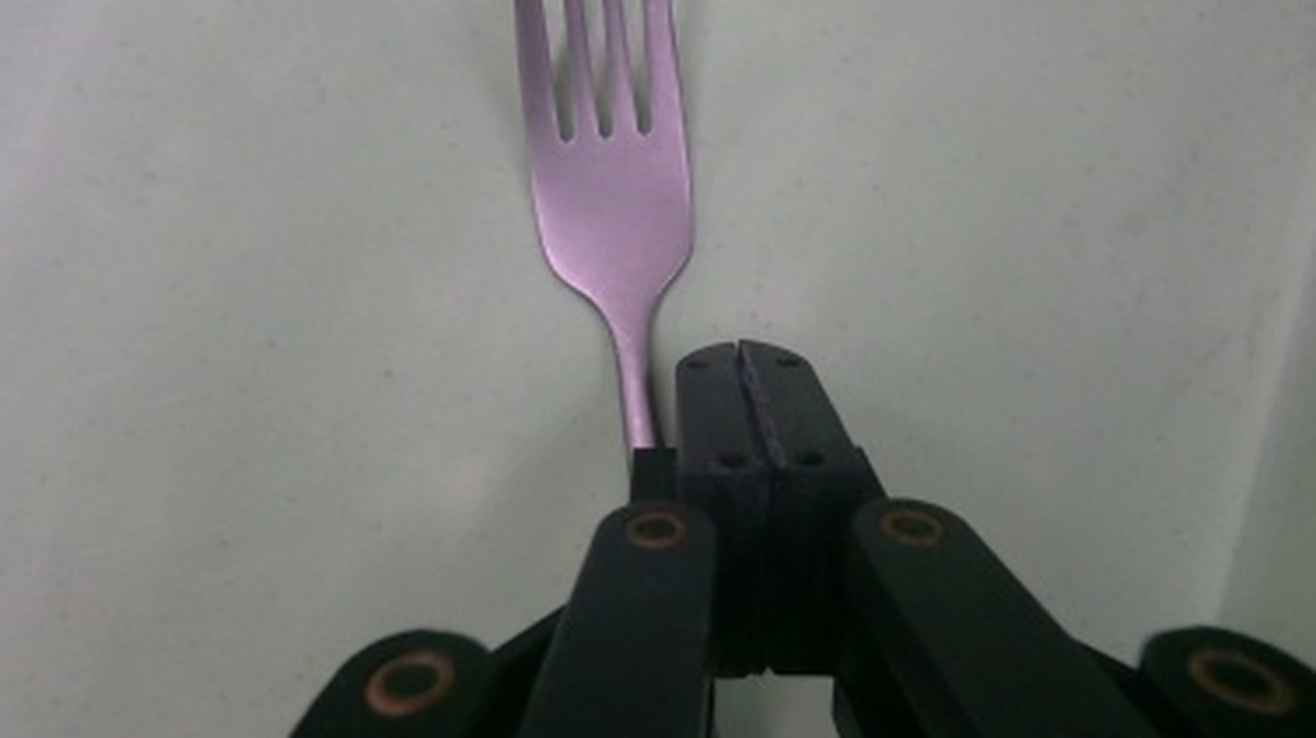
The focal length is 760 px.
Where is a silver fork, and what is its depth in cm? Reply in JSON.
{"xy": [610, 197], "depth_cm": 11.7}
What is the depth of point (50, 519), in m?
0.105
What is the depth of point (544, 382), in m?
0.113
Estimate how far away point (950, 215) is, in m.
0.121
